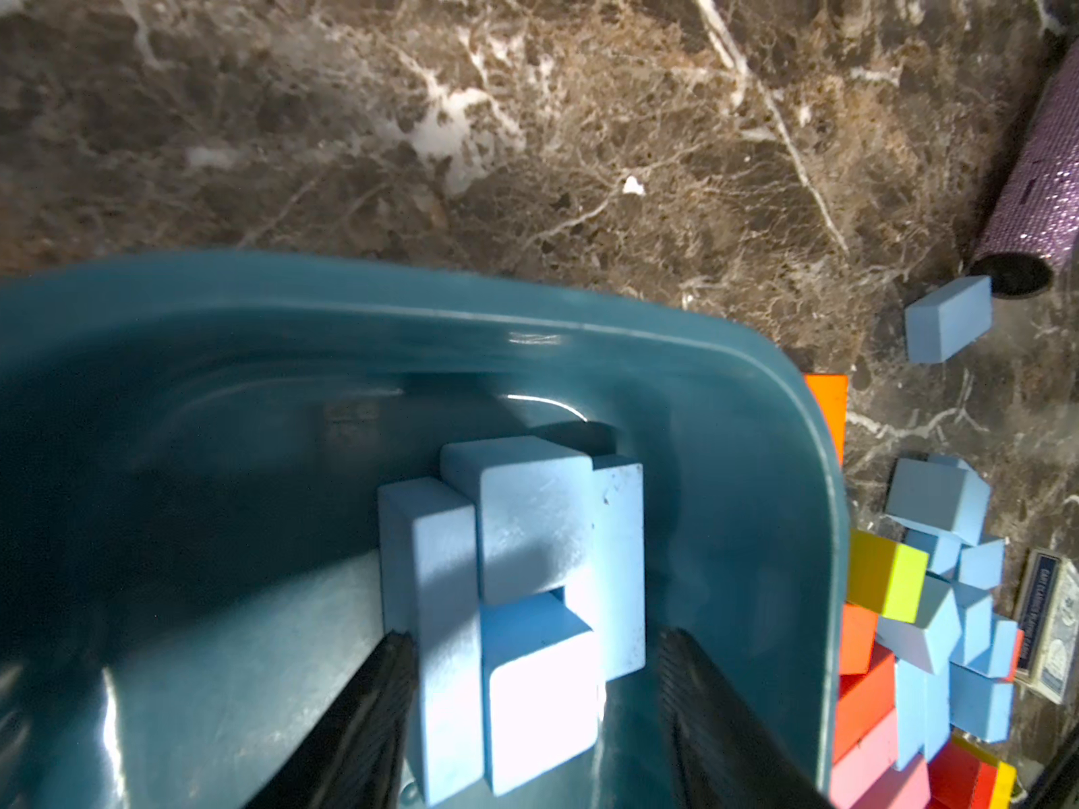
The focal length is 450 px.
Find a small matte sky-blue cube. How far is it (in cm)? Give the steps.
Pixel: (939, 498)
Edges: (929, 533), (948, 465)
Size in pixels = √((948 - 929)² + (533 - 465)²) = 71 px
Real size ≈ 3.3 cm
Depth = focal length · real size / size in pixels = 450 · 3.3 / 71 = 20.9 cm
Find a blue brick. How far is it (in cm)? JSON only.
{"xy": [543, 675], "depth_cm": 10.8}
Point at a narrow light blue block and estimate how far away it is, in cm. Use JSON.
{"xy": [947, 318], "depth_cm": 23.1}
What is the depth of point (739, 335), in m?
0.084
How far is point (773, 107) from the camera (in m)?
0.183
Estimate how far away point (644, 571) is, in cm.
14.7
